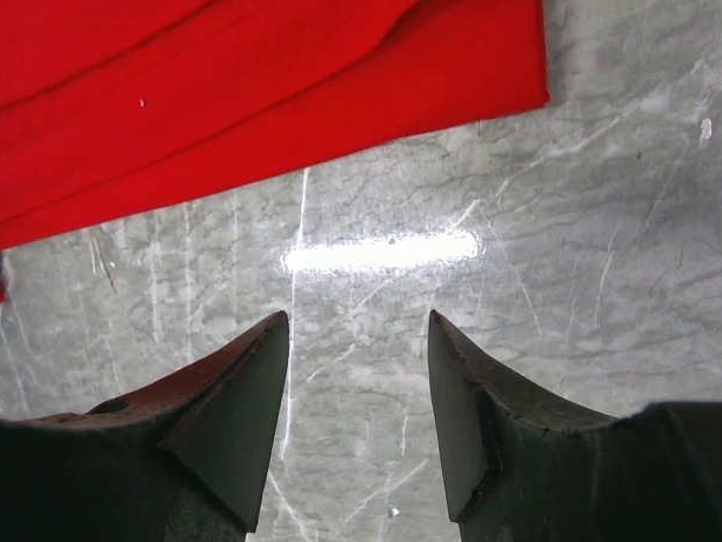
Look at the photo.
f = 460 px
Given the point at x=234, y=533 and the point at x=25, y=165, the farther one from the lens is the point at x=25, y=165.
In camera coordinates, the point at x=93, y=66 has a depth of 245 millimeters.
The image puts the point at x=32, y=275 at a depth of 355 millimeters.
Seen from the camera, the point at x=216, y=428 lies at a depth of 84 millimeters.
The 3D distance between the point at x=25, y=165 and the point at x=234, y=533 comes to 298 millimeters.
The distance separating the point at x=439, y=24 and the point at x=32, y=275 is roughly 347 millimeters.
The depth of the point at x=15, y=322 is 391 millimeters.
